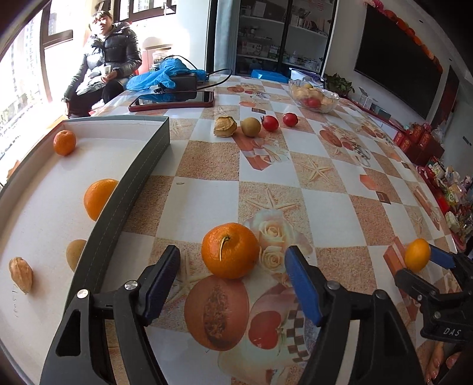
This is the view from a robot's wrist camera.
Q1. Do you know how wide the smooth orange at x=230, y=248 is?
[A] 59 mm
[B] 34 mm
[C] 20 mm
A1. [B]

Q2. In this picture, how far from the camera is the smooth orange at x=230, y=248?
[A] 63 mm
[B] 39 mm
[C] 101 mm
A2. [C]

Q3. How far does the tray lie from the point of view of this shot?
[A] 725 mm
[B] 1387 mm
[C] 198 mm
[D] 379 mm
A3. [C]

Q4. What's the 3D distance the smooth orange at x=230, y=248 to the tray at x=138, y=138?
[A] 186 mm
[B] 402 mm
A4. [A]

